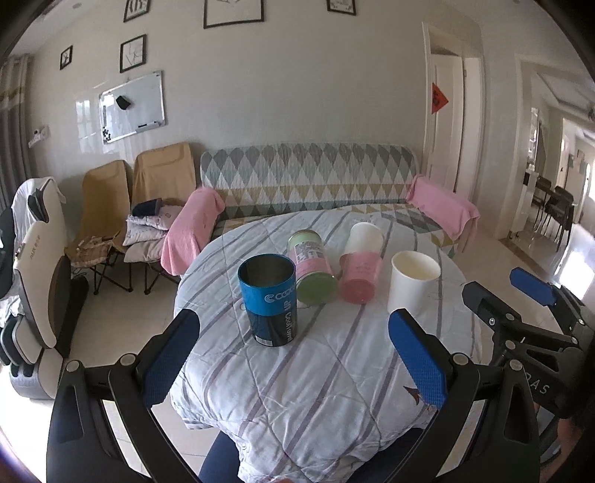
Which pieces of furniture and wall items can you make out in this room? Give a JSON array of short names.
["sofa", "table", "tan chairs", "white and black massage-style chair", "whiteboard", "framed pictures", "curtain", "dark dining chairs"]
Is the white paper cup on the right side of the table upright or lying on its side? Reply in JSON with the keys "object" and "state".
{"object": "white paper cup", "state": "upright"}
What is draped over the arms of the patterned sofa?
Pink cloths are draped over the sofa's arms.
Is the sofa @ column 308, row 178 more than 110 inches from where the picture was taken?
no
